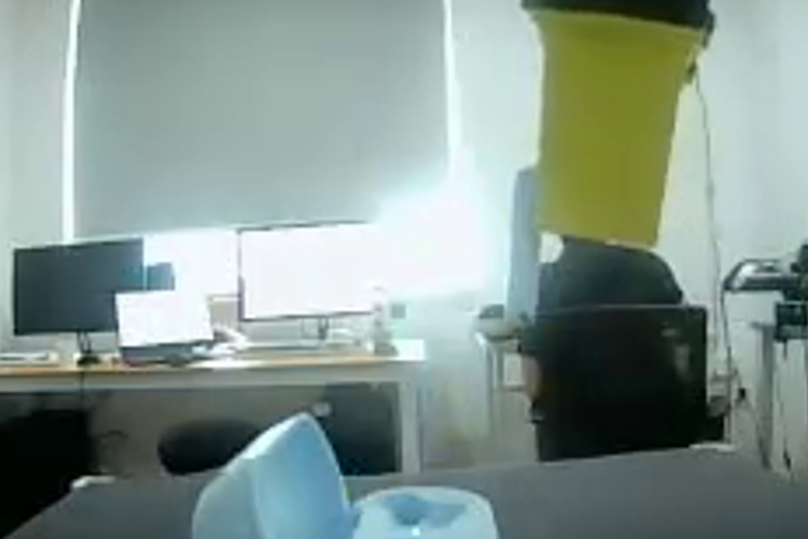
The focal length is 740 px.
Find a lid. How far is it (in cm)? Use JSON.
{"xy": [278, 509], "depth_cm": 10.7}
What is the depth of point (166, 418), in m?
2.565
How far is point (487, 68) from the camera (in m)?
2.725
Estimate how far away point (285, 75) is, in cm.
270.3
